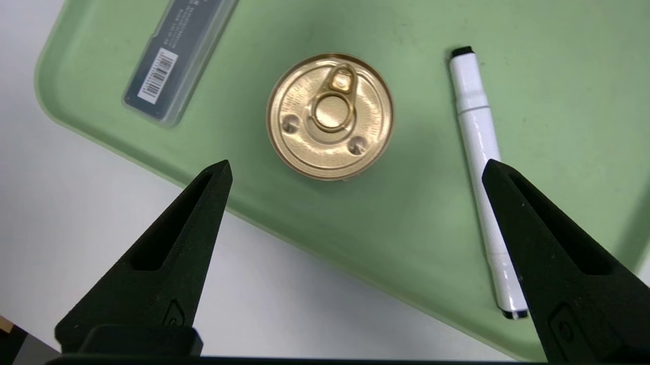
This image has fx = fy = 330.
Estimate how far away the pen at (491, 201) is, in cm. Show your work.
Real span: about 15.2 cm
Endpoints: (460, 48), (516, 320)
Apparent span = sqrt((516 - 460)^2 + (320 - 48)^2) = 278 px
Depth = focal length * real span / apparent span = 330 * 15.2 / 278 = 18.0 cm
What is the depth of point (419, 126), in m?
0.20
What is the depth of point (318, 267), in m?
0.20
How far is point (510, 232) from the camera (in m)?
0.10
